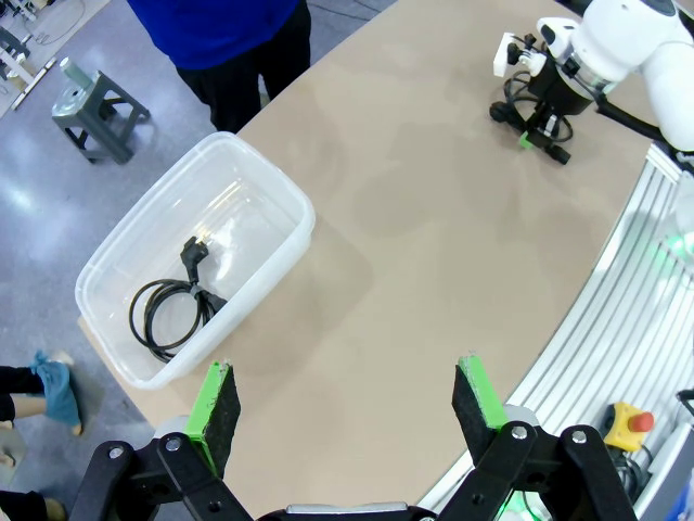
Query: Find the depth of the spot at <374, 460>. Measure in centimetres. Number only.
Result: 49.3
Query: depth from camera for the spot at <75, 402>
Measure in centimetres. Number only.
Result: 140.4
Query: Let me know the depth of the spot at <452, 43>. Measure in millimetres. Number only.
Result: 662
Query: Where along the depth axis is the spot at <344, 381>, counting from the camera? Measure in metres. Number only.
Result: 0.525
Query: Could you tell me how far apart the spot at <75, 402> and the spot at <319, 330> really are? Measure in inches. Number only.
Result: 61.1
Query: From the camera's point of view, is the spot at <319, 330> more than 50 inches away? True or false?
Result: False.
